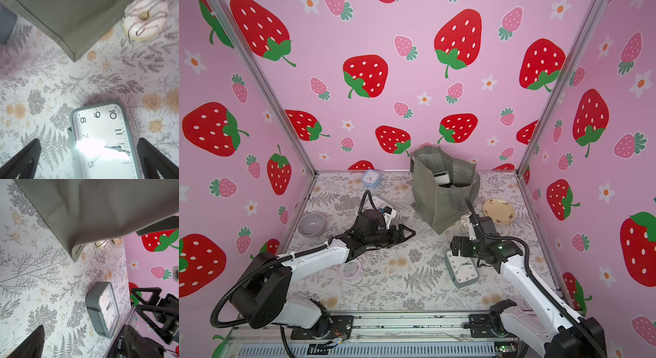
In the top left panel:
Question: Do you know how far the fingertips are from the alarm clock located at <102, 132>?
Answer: 0.086m

